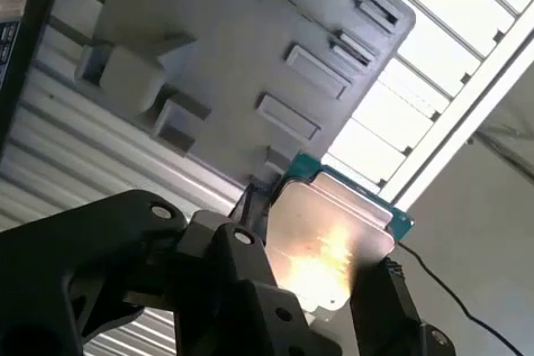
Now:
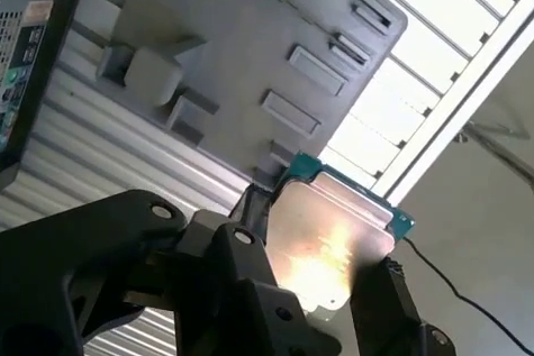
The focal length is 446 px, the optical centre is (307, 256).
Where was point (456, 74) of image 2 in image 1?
[468, 76]
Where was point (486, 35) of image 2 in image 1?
[500, 33]
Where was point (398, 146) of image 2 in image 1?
[404, 153]
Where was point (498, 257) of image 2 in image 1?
[501, 260]
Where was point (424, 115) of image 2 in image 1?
[432, 119]
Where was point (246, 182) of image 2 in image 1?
[241, 191]
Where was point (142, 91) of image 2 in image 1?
[119, 96]
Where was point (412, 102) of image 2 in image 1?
[419, 106]
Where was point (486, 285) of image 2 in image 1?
[489, 289]
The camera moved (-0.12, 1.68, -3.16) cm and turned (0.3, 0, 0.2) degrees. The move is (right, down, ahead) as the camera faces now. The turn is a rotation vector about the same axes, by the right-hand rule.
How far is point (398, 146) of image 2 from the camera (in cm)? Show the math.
In image 1: (404, 153)
Lens distortion: small
Without the rotation = (404, 153) rotated by (-0.3, 0, -0.2) degrees = (404, 155)
Disparity in y = 155 - 146 = 9 px, too small to triangulate
Estimated depth: about 46.3 cm
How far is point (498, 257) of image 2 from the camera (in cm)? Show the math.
In image 1: (501, 260)
Lens distortion: small
Without the rotation = (501, 260) rotated by (-0.3, 0, -0.2) degrees = (501, 262)
Disparity in y = 262 - 257 = 5 px, too small to triangulate
Estimated depth: about 150.5 cm
